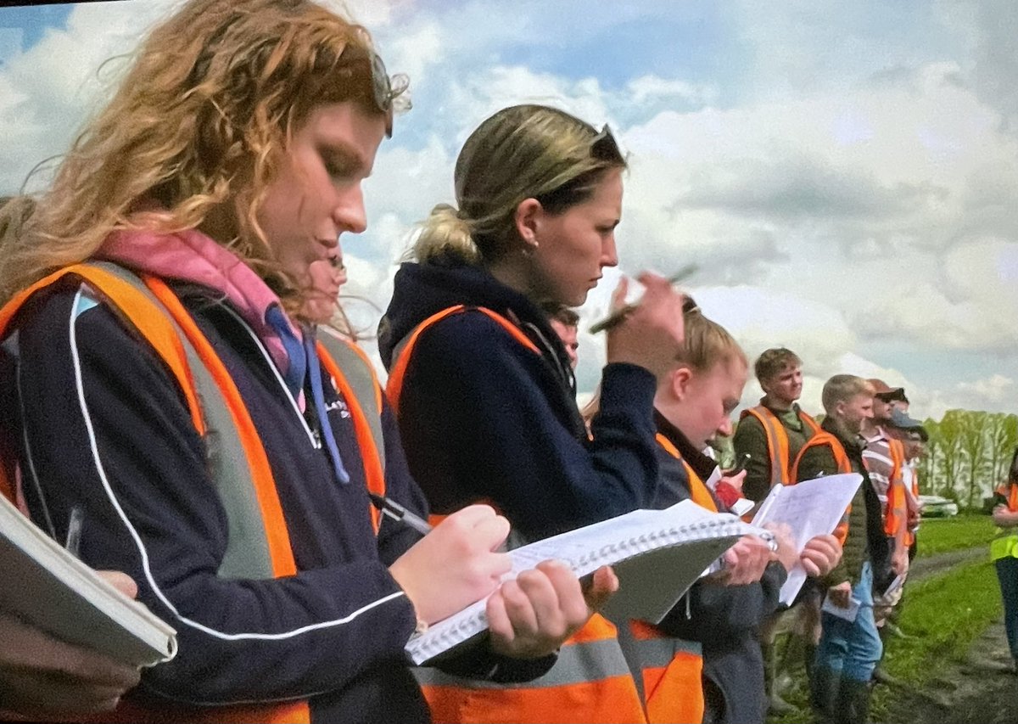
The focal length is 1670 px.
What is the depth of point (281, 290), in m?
1.886
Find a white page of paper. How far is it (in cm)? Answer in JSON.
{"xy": [808, 515], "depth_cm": 228.0}
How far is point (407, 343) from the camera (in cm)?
217.8
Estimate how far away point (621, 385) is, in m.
2.112
